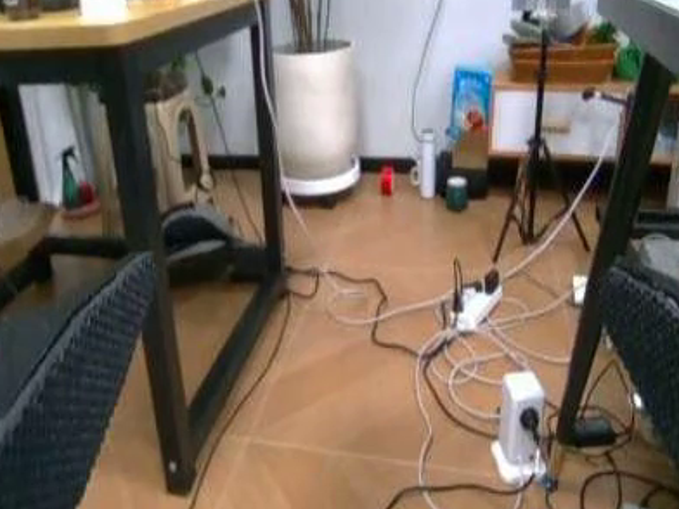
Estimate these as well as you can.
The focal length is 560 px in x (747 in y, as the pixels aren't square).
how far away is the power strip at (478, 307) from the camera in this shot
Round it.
166 centimeters
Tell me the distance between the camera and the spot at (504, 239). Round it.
206 centimeters
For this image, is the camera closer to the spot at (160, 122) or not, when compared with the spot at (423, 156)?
yes
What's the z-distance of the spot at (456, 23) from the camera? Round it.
245 centimeters
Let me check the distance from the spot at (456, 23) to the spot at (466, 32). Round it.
5 centimeters
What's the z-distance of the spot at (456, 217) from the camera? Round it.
224 centimeters
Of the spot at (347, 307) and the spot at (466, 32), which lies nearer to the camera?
the spot at (347, 307)
